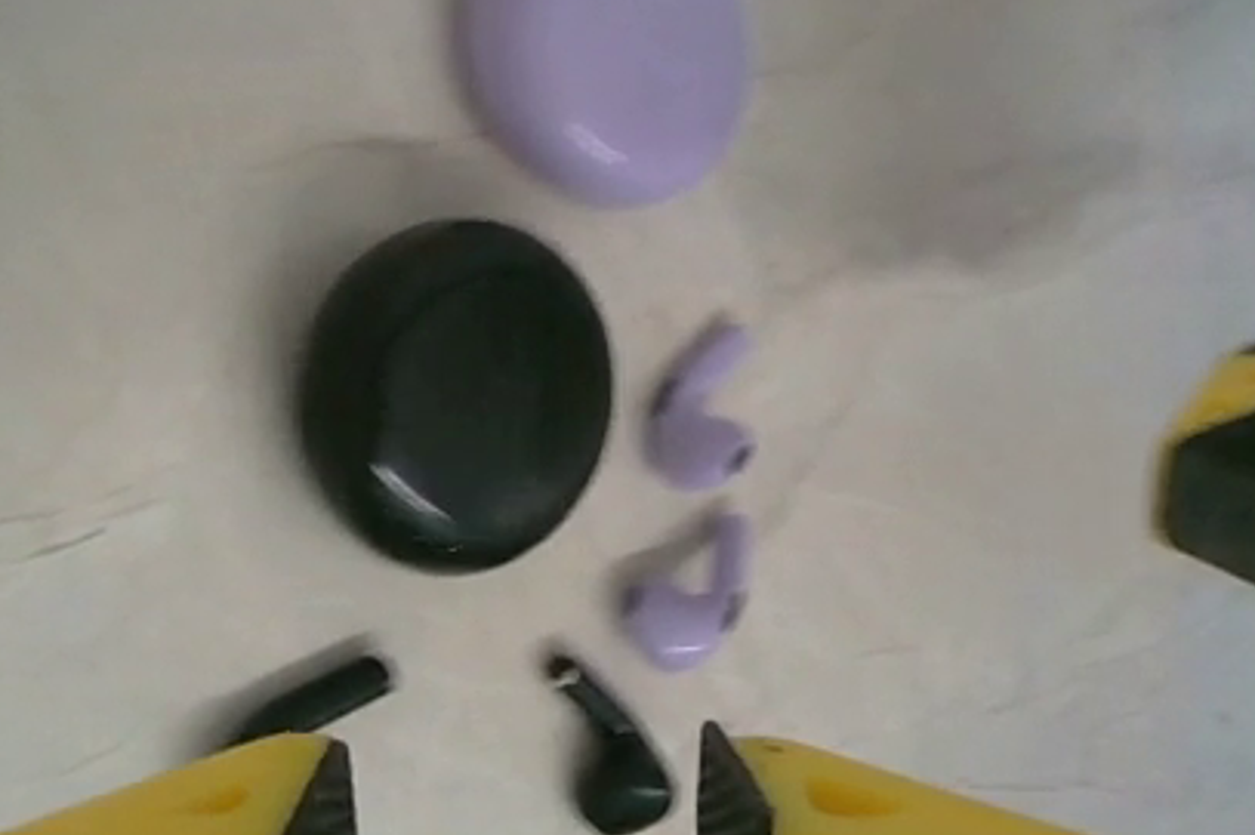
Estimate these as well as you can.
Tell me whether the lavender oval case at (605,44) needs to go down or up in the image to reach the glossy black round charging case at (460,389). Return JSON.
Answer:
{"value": "down"}
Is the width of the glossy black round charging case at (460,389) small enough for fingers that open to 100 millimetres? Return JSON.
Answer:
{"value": true}
